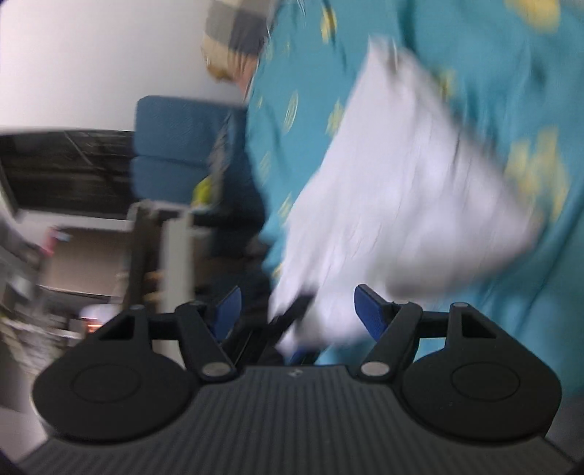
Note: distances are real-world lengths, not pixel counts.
I'd like to know the distance between the spot at pixel (424, 443) and the spot at pixel (81, 217). Round it.
257 centimeters
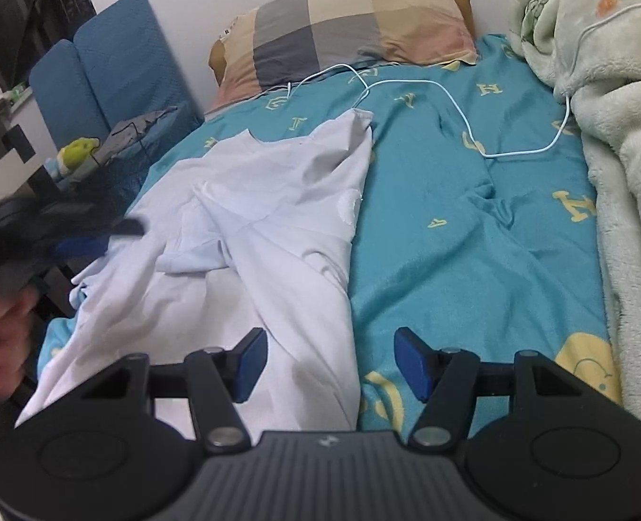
I'd like to know the distance between the spot at pixel (178, 18) and the spot at pixel (479, 487). Round it.
142 centimeters
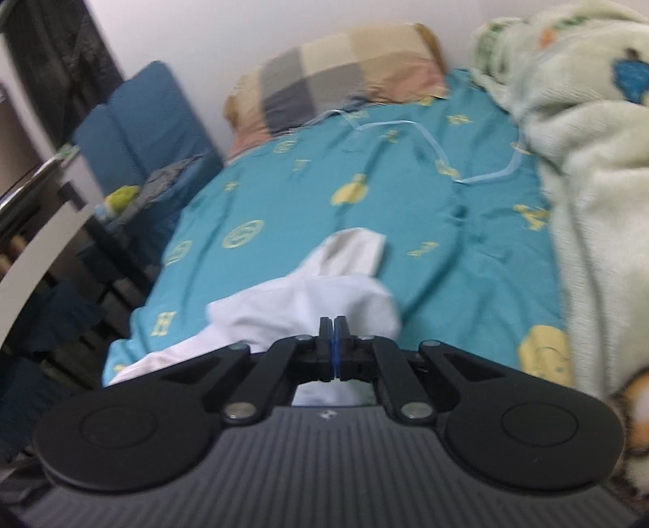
I'd like to know the distance between the spot at pixel (343, 265) and the spot at pixel (134, 200). Round it.
106 centimeters
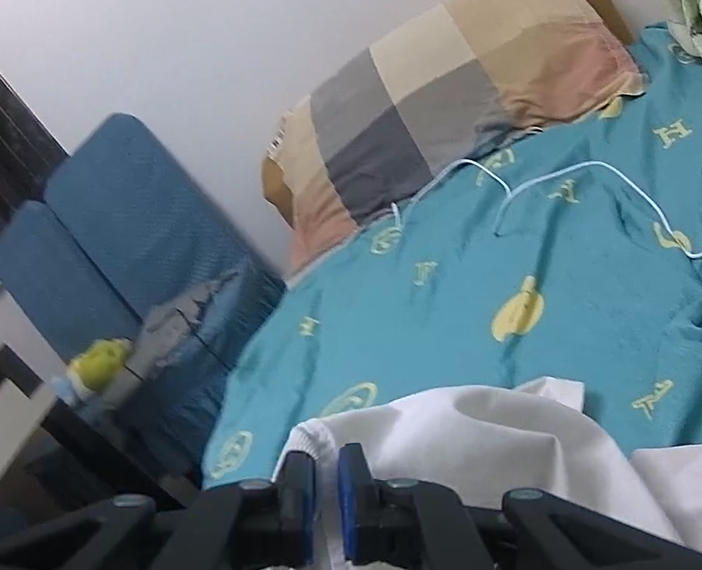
I'd like to know the distance between the spot at pixel (182, 331) and the spot at pixel (105, 261). Round it.
47 centimeters
